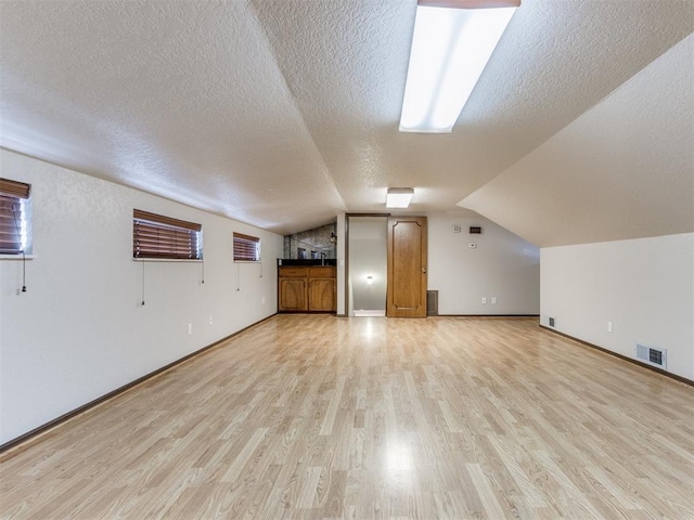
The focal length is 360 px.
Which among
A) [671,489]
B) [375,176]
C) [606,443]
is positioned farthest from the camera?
[375,176]

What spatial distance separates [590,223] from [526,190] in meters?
0.81

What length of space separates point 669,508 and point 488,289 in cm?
615

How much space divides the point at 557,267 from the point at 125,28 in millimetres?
6030

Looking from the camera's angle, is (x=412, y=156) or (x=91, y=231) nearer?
(x=91, y=231)

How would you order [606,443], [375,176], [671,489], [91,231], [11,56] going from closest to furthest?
[11,56]
[671,489]
[606,443]
[91,231]
[375,176]

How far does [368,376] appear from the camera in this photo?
358cm

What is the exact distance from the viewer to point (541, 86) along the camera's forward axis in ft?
6.72

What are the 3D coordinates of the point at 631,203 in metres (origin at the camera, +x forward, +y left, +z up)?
(3.29, -2.57, 0.51)

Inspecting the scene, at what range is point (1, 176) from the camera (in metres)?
2.12

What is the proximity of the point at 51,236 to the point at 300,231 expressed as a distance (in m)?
6.60

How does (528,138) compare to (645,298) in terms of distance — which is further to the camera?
(645,298)

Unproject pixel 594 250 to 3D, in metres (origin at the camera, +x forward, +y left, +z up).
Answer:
(4.68, -3.19, 0.12)

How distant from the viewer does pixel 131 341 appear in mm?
3266

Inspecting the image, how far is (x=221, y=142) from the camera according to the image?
2.60 meters

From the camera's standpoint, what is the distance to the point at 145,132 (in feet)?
7.16

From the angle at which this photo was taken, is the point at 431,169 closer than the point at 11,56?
No

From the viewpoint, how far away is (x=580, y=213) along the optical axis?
13.5 feet

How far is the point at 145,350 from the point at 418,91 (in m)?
3.27

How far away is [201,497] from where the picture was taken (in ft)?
5.63

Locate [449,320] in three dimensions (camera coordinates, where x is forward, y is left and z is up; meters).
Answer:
(7.24, -2.04, -1.20)

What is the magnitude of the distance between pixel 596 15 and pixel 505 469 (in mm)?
2170

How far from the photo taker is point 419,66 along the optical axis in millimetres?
1734
